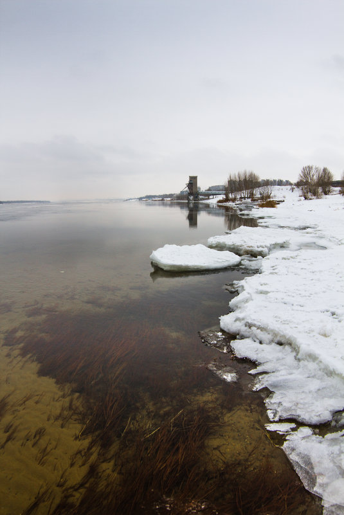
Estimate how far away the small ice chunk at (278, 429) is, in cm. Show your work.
Edge pixels: (265, 427), (295, 427)
True size ≈ 39.1 cm
Apparent size = 295 - 265 = 30 px
Focal length ≈ 240 px
Distance from the camera = focal length * true size / apparent size = 240 * 39.1 / 30 = 312.8 cm
